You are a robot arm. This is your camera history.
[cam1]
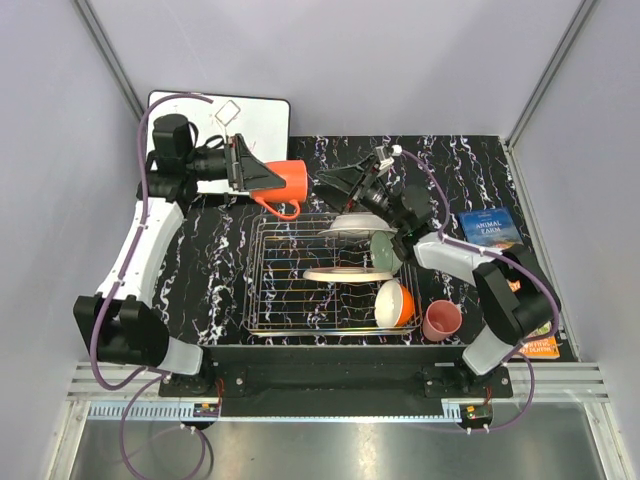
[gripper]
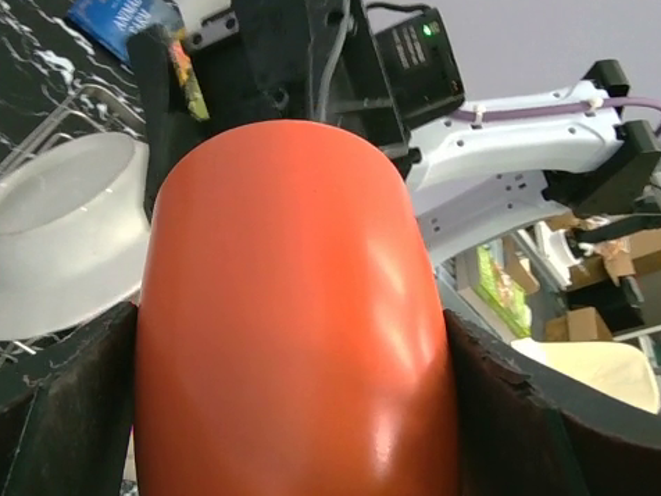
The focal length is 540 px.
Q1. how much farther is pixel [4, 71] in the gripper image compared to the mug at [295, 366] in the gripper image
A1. Roughly 40.6 centimeters

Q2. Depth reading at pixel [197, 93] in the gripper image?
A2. Roughly 27.1 centimeters

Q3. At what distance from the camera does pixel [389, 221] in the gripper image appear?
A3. Roughly 13.4 centimeters

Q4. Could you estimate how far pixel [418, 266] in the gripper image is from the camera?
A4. Roughly 13.3 centimeters

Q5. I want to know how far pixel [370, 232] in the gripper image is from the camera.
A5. Roughly 12.6 centimeters

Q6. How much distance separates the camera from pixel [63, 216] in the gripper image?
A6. Roughly 31.1 centimeters

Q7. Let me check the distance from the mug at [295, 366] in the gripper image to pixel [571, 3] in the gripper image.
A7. Roughly 80.0 centimeters

